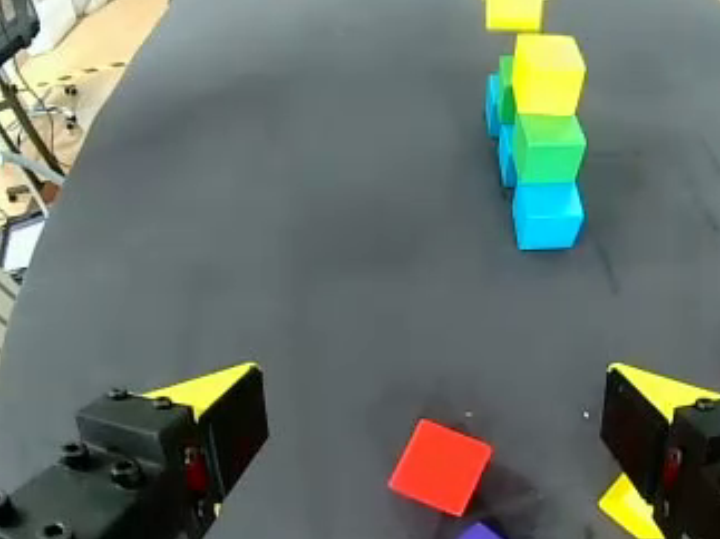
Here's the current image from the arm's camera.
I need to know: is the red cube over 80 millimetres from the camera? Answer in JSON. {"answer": true}
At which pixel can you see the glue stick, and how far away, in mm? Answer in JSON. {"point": null, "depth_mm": null}
